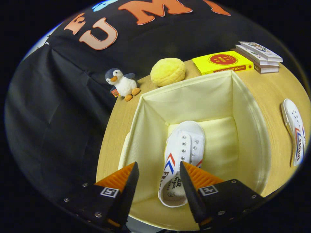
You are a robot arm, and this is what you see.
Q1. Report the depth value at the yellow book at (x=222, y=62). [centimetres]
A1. 33.6

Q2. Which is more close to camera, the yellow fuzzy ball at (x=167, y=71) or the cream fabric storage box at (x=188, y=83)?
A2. cream fabric storage box

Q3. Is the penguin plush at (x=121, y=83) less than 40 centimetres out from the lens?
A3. Nope.

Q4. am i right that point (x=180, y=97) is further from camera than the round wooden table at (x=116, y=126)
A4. Nope.

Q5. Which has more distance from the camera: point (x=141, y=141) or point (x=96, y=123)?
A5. point (x=96, y=123)

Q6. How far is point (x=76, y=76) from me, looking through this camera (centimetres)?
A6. 71.2

